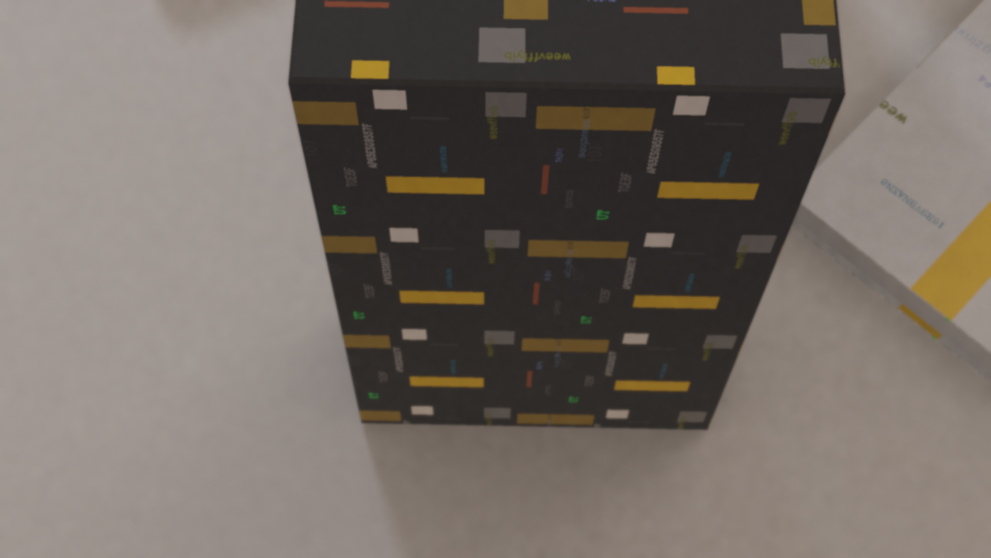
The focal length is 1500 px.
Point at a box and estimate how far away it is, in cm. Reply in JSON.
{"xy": [556, 196], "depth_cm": 28.9}
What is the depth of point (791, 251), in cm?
43.4
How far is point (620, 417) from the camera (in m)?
0.402
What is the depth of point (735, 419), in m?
0.412
